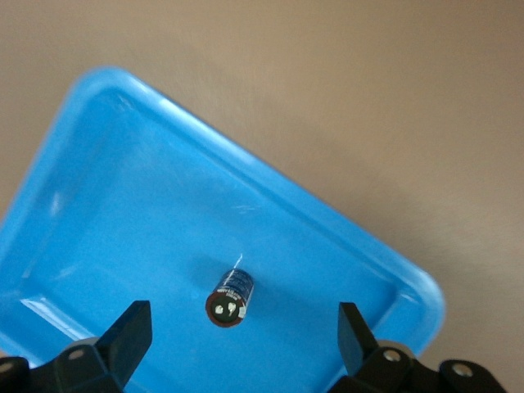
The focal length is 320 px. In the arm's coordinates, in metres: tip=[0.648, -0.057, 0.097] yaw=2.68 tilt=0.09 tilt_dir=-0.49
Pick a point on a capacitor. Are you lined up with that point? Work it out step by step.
Capacitor: at (228, 300)
Spot straight below the gripper: (263, 263)
Error right in the image ≈ -0.021 m
Error up in the image ≈ -0.014 m
Image right, in the arm's axes = (cos(yaw), sin(yaw)) = (cos(2.68), sin(2.68)) = (-0.895, 0.445)
Image up, in the arm's axes = (-sin(yaw), cos(yaw)) = (-0.445, -0.895)
Move = error right × image right + error up × image up = -0.021 × (-0.895, 0.445) + (-0.014) × (-0.445, -0.895) = (0.025, 0.003) m
Target = tip + move = (0.648, -0.057) + (0.025, 0.003) = (0.673, -0.054) m
Length of the move = √(0.025² + 0.003²) = 0.025 m
Lined up (within 0.02 m)? 0.025 ≥ 0.02, so no
